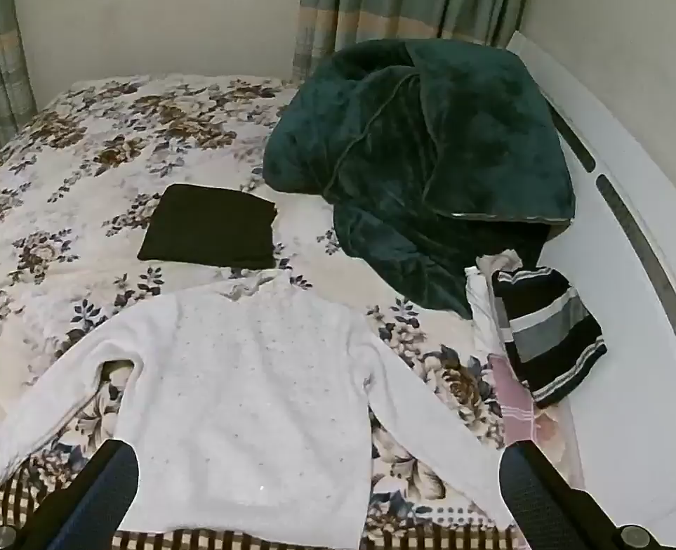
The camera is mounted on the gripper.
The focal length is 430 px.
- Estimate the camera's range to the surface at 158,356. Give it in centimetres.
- About 56.8 centimetres.
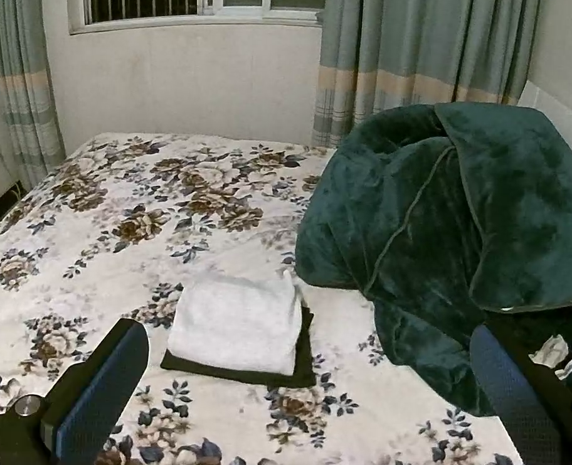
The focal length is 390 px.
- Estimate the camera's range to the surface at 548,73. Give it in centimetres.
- About 107.4 centimetres.
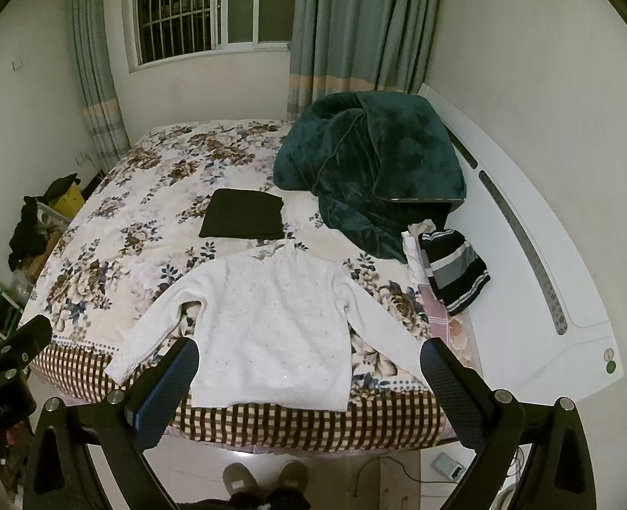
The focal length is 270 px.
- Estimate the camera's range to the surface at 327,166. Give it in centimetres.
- About 91.2 centimetres.
